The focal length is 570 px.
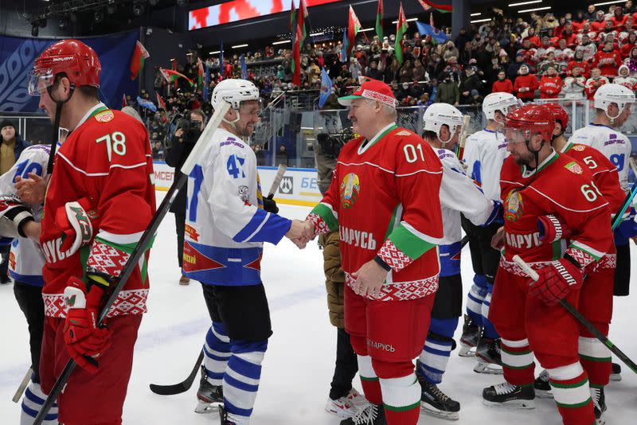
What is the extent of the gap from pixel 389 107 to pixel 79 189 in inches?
47.8

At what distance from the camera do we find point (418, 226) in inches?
78.5

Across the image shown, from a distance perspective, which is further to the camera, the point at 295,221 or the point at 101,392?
the point at 295,221

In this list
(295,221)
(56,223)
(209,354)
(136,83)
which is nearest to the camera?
(56,223)

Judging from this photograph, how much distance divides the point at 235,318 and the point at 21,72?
68.8 feet

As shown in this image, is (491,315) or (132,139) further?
(491,315)

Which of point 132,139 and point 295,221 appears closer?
point 132,139

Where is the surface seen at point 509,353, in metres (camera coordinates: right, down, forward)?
(0.95, 0.70, 2.82)

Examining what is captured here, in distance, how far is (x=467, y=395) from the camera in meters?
3.14

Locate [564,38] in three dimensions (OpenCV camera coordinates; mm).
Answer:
(5222, -3687, 12000)

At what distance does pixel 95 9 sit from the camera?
2391 cm

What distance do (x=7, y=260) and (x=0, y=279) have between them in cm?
21

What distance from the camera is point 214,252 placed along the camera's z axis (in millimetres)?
2482

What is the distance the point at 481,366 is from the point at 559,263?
1340 millimetres

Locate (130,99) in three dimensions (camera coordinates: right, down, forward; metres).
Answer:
(-7.13, -4.31, 21.53)

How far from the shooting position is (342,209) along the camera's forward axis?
2291mm

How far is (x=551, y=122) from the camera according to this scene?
8.27 feet

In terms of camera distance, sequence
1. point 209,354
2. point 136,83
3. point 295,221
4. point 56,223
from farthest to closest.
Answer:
1. point 136,83
2. point 209,354
3. point 295,221
4. point 56,223

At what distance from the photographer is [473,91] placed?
427 inches

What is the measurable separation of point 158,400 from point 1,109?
1969 cm

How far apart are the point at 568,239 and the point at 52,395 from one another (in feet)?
6.91

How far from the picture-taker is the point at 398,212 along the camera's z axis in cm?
218

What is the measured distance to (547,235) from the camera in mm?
2408
